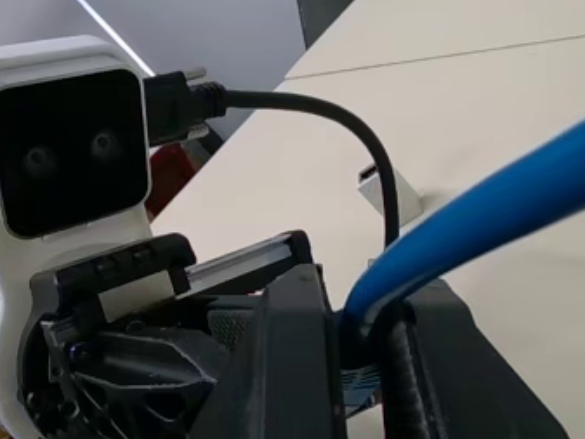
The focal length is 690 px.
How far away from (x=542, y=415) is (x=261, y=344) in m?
0.029

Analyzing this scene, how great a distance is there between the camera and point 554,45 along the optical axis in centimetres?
39.5

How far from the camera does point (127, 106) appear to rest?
0.575ft

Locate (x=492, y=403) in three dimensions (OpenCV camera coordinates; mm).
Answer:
(19, 18, 67)

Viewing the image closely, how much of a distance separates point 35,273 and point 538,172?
0.489ft

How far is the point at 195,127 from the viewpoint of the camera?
20.7 cm

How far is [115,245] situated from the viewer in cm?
18.3

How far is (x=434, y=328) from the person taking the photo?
7.7cm

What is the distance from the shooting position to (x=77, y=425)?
0.161m

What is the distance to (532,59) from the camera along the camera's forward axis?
40.1 centimetres

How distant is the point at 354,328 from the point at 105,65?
0.113m

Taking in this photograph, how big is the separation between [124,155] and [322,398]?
12.7 cm

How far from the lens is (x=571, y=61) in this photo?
37.0 centimetres

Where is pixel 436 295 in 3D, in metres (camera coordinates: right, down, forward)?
(0.017, 0.009, 0.083)

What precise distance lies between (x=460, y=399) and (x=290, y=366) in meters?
0.017

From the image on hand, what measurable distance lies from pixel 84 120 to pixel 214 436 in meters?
0.121

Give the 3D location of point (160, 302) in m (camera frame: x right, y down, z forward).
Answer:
(-0.033, 0.021, 0.169)

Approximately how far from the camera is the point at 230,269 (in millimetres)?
185
